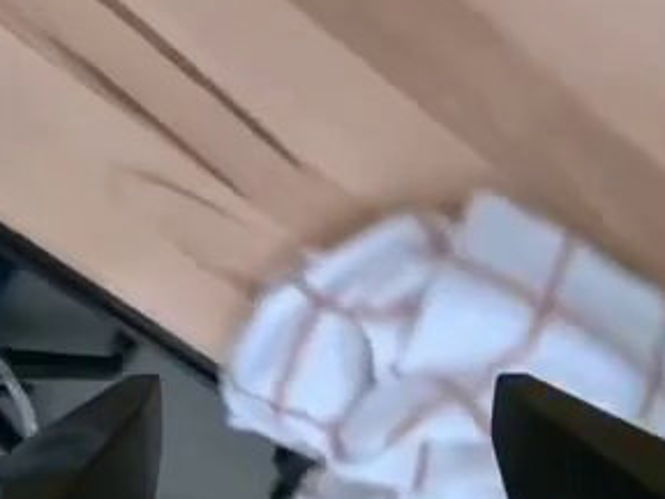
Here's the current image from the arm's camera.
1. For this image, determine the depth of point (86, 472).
6.9 centimeters.
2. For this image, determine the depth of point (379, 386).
35.7 centimeters.
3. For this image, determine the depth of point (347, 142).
33.1 centimeters.
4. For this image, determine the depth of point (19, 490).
6.4 centimeters.
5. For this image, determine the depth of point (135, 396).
8.9 centimeters.
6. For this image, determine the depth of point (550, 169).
33.1 centimeters.
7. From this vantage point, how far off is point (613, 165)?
32.7 centimeters.
